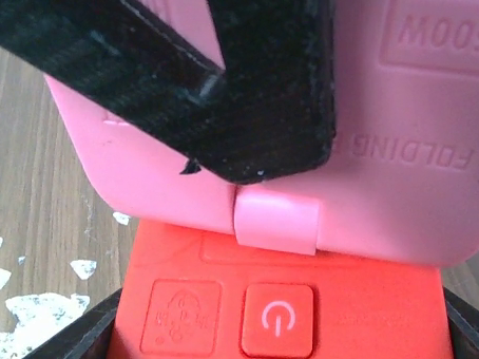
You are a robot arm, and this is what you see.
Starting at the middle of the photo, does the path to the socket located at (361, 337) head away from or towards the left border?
away from
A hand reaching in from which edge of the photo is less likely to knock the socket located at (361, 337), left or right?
left
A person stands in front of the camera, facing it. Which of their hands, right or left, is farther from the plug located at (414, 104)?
right
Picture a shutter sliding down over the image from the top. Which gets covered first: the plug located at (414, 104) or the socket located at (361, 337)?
the plug
